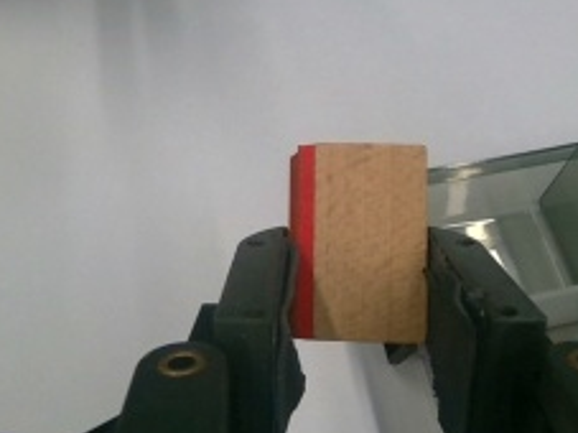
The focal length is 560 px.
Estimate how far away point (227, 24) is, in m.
0.266
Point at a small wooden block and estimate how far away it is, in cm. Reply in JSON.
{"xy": [362, 240], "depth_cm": 8.3}
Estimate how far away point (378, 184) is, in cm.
8.3
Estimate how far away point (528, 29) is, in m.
0.265
